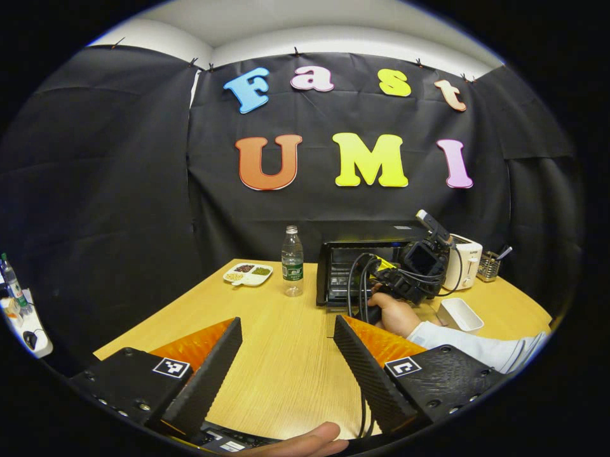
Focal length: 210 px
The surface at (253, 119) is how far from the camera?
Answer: Approx. 80.8 centimeters
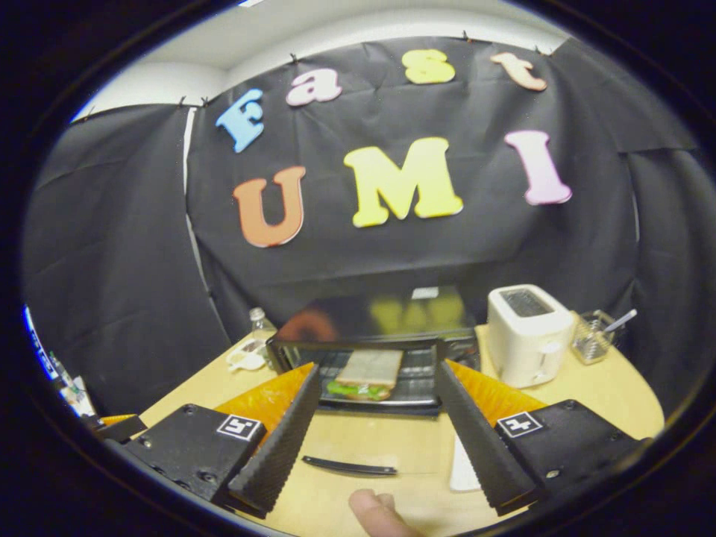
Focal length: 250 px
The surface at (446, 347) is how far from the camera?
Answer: Approx. 30.7 centimeters
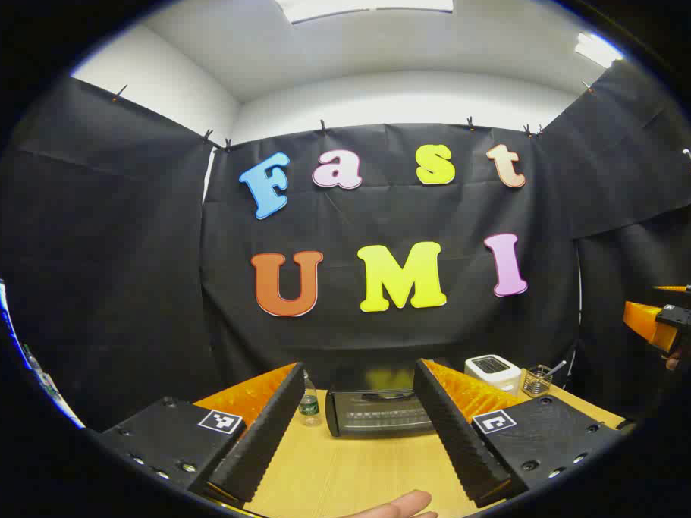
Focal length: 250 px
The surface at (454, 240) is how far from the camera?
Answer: Approx. 89.7 centimeters
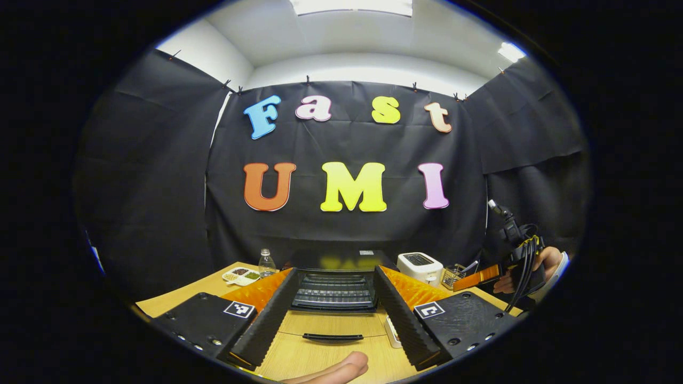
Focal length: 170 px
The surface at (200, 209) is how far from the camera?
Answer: Approx. 70.5 centimeters
